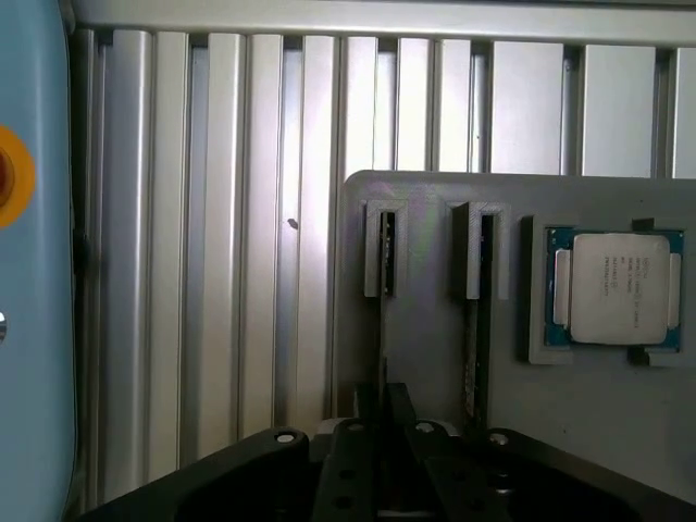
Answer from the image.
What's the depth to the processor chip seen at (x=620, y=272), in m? 0.161 m.
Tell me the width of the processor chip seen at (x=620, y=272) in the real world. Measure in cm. 3.8 cm.
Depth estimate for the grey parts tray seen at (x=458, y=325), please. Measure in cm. 17.5 cm.
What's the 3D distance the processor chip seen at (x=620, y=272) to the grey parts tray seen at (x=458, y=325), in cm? 6.4 cm.
